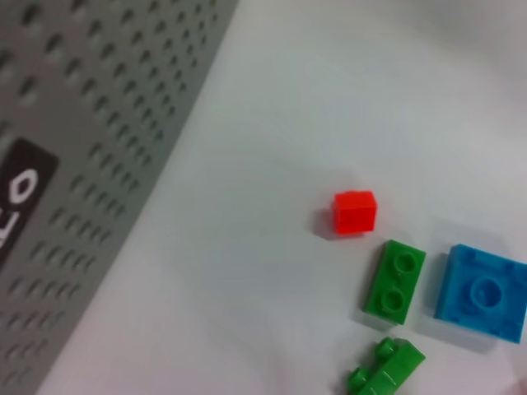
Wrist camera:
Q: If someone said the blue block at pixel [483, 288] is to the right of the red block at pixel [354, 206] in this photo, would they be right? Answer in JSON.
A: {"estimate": "yes"}
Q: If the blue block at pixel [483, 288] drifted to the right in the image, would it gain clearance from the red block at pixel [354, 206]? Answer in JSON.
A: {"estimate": "yes"}
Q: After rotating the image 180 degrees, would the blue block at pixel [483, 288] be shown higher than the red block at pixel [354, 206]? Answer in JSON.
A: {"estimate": "yes"}
